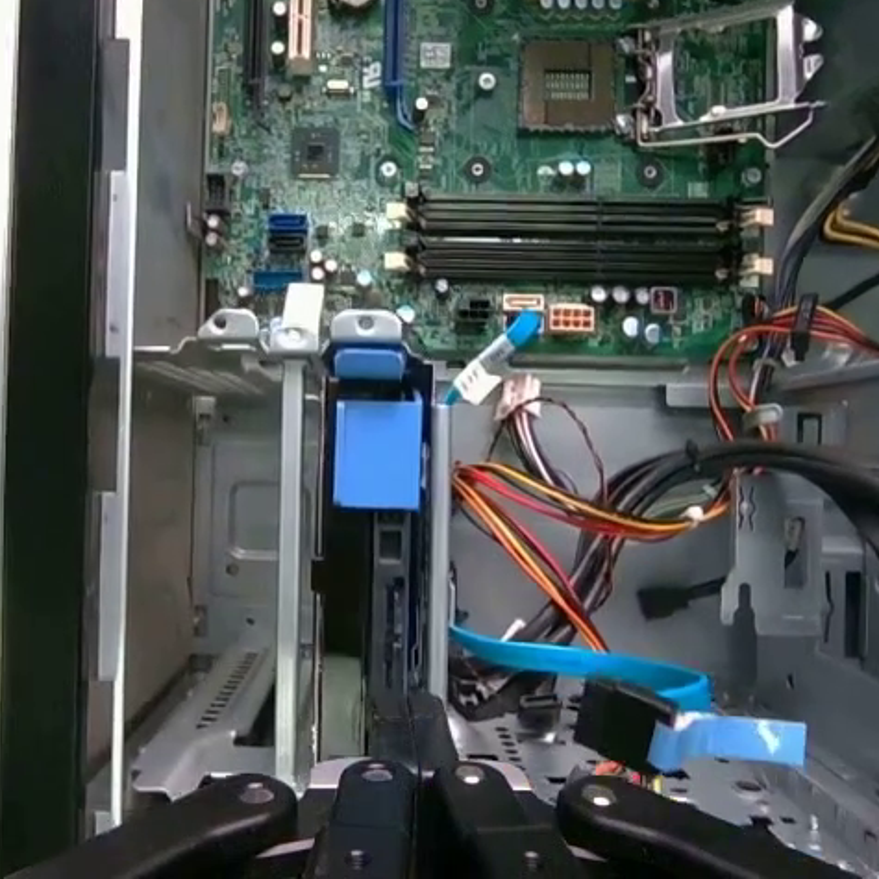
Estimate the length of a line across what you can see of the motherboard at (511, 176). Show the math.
Real size ≈ 24.0 cm
Endpoints: (206, 176), (765, 176)
Size in the image = 765 - 206 = 559 px
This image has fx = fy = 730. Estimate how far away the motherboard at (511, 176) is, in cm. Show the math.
Depth = focal length · real size / size in the image = 730 · 24.0 / 559 = 31.3 cm
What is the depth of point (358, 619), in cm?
18.4
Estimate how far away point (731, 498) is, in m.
0.275
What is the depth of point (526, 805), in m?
0.106
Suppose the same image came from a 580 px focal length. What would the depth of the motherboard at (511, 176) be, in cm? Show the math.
Depth = focal length · real size / size in the image = 580 · 24.0 / 559 = 24.9 cm
